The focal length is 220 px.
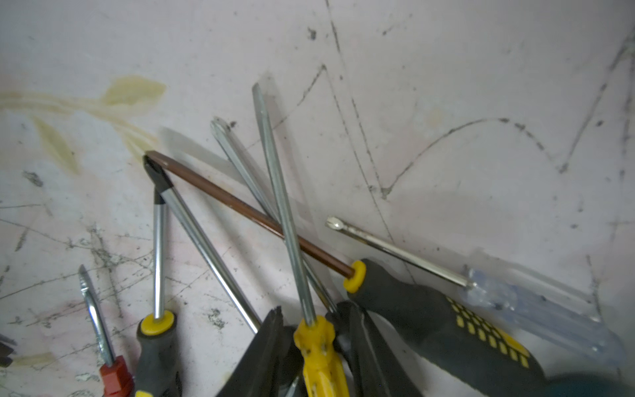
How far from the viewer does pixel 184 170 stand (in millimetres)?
100

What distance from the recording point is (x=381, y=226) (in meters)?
0.11

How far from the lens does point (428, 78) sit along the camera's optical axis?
0.292ft

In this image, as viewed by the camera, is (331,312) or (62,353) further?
(62,353)

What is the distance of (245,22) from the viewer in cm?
8.8

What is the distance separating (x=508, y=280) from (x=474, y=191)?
0.05m

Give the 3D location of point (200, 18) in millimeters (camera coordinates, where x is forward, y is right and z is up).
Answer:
(89, -46, 65)

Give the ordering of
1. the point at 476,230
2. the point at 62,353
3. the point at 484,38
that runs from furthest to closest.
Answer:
the point at 62,353 → the point at 476,230 → the point at 484,38

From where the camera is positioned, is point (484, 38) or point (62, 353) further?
point (62, 353)

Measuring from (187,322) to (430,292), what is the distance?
0.14 metres

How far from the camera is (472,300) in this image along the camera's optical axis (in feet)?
0.34

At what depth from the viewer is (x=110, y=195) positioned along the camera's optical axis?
0.11 m

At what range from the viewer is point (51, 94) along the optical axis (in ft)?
0.33

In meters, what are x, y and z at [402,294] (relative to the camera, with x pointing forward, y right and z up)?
(0.093, 0.037, -0.039)

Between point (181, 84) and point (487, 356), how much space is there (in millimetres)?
168

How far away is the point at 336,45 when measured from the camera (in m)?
0.09

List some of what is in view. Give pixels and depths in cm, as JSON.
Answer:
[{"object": "yellow plastic-handled screwdriver", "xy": [318, 346], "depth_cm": 9.3}, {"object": "brown shaft", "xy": [240, 209], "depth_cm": 10.1}]

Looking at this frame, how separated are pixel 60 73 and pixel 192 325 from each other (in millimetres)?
134
